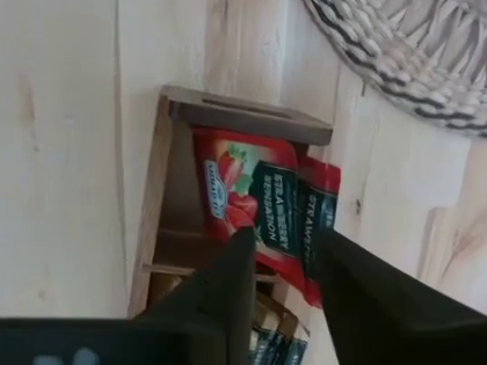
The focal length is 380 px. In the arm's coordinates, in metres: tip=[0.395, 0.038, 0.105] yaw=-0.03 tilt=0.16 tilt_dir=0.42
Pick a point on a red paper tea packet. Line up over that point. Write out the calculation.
Red paper tea packet: at (246, 162)
Going straight down, the gripper lands at: (250, 178)
Error right in the picture ~ -0.001 m
Error up in the picture ~ 0.007 m
Picture right, in the arm's axes = (cos(yaw), sin(yaw)) = (cos(-0.03), sin(-0.03)) = (1.000, -0.030)
Picture up, in the arm's axes = (-sin(yaw), cos(yaw)) = (0.030, 1.000)
Move = error right * picture right + error up * picture up = -0.001 * (1.000, -0.030) + 0.007 * (0.030, 1.000) = (-0.001, 0.007) m
Goal = tip + move = (0.395, 0.038) + (-0.001, 0.007) = (0.394, 0.045) m
Length of the move = sqrt((-0.001)**2 + 0.007**2) = 0.007 m
Lined up to begin with (within 0.02 m)? 0.007 < 0.02, so yes
